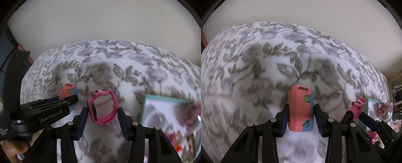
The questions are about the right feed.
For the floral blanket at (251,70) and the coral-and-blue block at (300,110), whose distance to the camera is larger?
The floral blanket.

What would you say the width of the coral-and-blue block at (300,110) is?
1.5 inches.

